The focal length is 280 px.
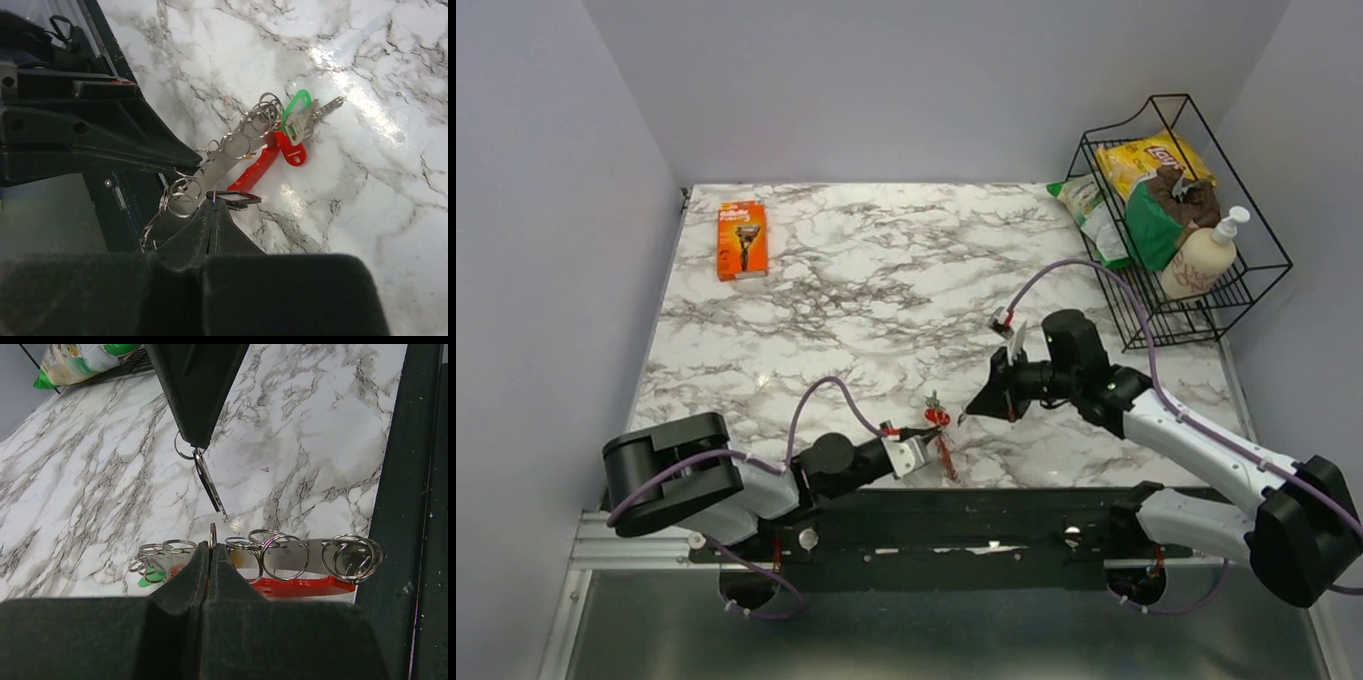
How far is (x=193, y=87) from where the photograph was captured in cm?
32.5

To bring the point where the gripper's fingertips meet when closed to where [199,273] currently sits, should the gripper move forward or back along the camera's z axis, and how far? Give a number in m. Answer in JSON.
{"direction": "back", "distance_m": 0.108}

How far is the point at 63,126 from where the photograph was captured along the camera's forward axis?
169 mm

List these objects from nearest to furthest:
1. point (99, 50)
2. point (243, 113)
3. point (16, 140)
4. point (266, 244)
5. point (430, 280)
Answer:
point (16, 140)
point (430, 280)
point (266, 244)
point (243, 113)
point (99, 50)

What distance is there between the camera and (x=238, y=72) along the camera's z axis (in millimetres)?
292

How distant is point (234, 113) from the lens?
0.954 ft

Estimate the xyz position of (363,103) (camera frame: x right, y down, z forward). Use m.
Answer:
(0.114, -0.054, 0.226)

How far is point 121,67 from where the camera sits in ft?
1.313

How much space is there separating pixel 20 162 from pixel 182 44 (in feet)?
0.790

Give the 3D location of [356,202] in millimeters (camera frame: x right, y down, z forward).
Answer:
(107, 27, 223)

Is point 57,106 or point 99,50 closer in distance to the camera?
point 57,106

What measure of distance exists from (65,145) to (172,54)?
0.214 m

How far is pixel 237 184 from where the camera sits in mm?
245

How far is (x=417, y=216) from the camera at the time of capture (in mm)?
201

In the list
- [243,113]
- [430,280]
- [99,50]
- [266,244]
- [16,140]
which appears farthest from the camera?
[99,50]

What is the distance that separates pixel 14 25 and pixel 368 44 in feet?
1.063

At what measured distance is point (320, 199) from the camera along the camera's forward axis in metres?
0.238

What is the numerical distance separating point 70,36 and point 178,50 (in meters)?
0.254

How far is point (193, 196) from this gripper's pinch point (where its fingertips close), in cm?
5.3

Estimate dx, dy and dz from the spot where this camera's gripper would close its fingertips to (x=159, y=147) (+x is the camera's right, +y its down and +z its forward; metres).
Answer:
(-0.042, -0.035, 0.048)

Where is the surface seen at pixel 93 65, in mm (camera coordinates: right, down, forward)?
(-205, -161, 422)

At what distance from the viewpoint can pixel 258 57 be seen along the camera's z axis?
0.282 m

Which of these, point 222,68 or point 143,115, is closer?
point 143,115

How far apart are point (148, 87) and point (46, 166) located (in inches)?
8.61

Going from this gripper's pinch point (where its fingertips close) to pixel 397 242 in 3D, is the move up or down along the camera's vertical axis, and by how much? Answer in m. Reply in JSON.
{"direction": "down", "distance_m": 0.036}

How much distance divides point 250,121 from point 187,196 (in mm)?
70
